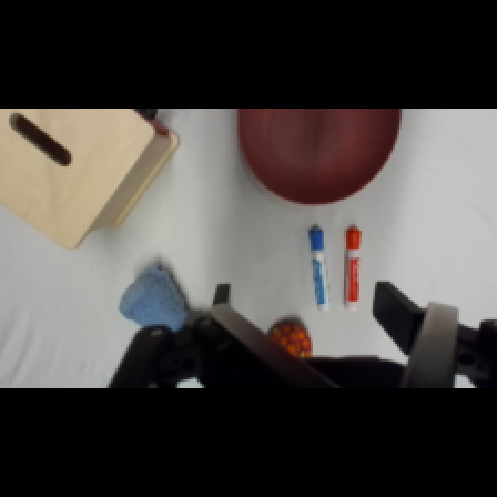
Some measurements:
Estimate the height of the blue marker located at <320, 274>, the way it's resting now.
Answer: 1.5cm
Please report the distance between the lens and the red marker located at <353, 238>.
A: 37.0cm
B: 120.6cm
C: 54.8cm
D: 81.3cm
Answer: A
